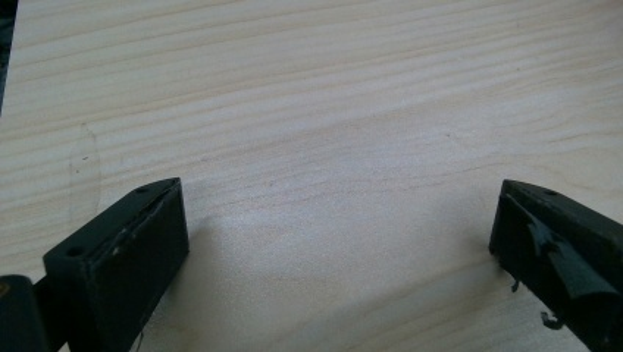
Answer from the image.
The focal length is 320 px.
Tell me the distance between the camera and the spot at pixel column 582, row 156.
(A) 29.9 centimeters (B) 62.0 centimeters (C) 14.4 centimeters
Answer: C
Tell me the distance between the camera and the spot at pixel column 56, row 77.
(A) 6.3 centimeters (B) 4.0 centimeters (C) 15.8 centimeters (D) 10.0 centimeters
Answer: C
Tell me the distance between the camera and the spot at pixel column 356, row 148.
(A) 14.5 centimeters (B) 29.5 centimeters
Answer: A
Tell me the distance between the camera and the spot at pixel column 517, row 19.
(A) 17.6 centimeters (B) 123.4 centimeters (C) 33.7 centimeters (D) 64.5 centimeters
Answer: A
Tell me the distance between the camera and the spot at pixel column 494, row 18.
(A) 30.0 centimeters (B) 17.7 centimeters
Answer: B
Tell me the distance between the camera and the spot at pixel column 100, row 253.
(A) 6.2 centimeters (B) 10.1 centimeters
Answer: A
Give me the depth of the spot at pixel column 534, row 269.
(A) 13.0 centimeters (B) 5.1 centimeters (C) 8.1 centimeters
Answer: C
